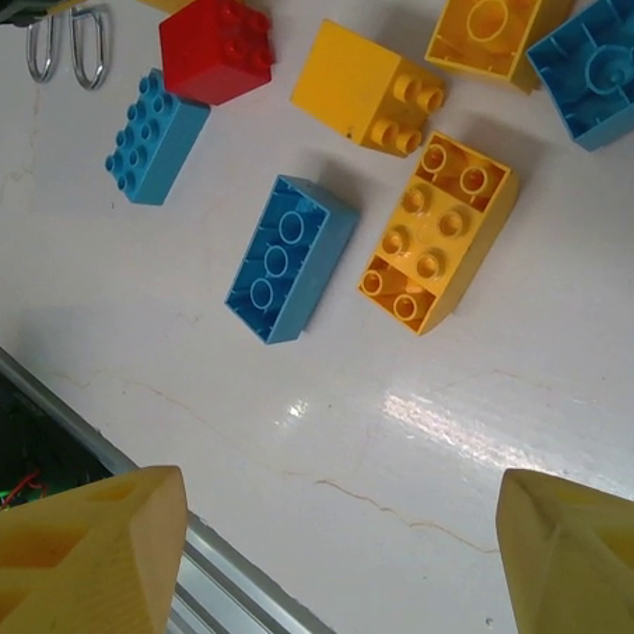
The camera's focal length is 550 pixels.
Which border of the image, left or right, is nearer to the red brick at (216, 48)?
left
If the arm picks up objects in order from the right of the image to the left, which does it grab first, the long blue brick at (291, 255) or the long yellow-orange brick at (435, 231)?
the long yellow-orange brick
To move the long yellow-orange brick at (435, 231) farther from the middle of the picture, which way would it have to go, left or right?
right
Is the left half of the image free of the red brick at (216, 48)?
no
